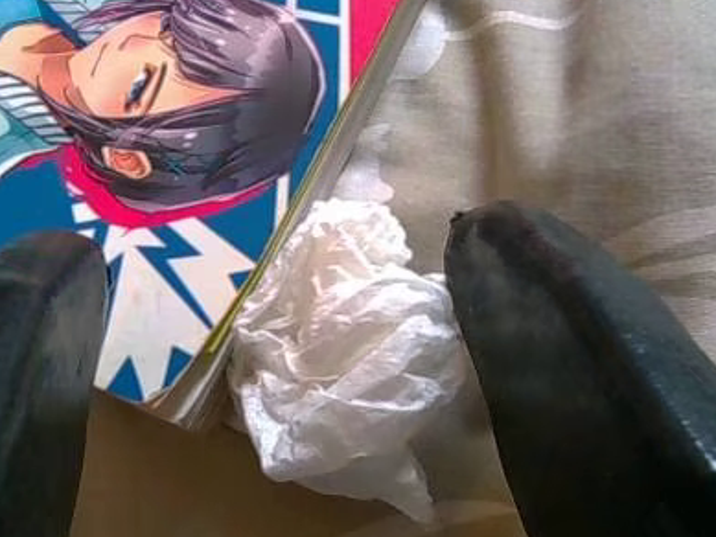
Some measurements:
Work out how far the small white tissue at pixel <337, 357> is from the camera's viewpoint. Answer: 10.1 cm
Give an estimate of the distance between the small white tissue at pixel <337, 357> and the spot at <645, 63>. Answer: 7.1 cm
From the camera's point of view, is the spot at <162, 341> more than 8 cm away? (yes/no) Answer: yes
